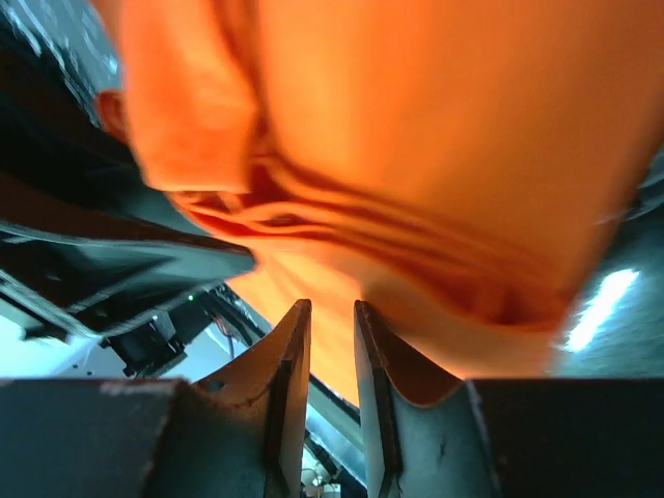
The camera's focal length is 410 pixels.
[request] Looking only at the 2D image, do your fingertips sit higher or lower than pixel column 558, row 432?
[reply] higher
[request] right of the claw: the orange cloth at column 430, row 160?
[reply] yes
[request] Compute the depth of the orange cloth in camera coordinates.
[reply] 3.7 in
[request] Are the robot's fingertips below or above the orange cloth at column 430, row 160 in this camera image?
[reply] below
